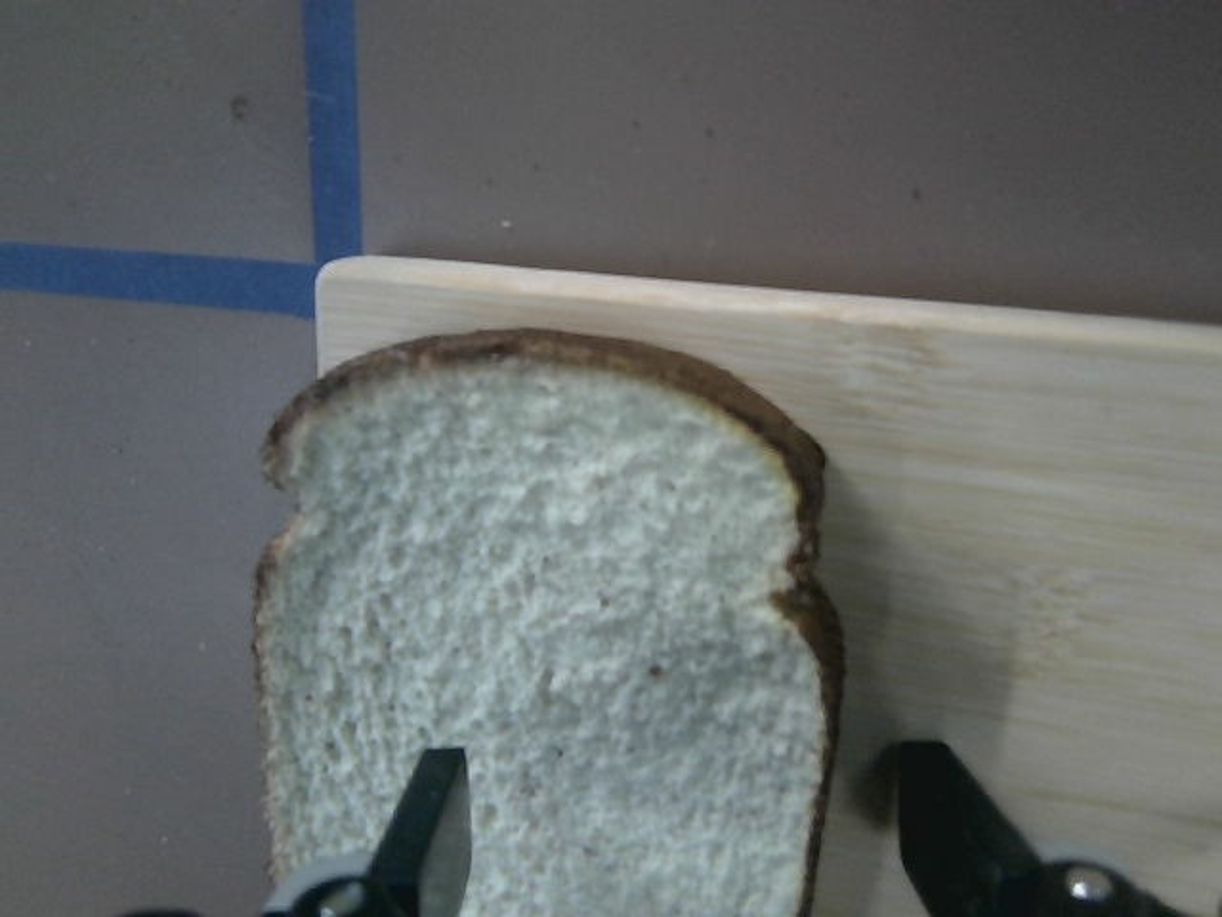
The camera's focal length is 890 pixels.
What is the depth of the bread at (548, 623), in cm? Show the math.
Real size ≈ 9.9 cm
Endpoints: (256, 623), (835, 623)
Apparent size = 835 - 256 = 579 px
Depth = focal length * real size / apparent size = 890 * 9.9 / 579 = 15.2 cm
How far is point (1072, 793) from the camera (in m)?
0.141
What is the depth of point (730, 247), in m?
0.146
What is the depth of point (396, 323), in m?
0.151
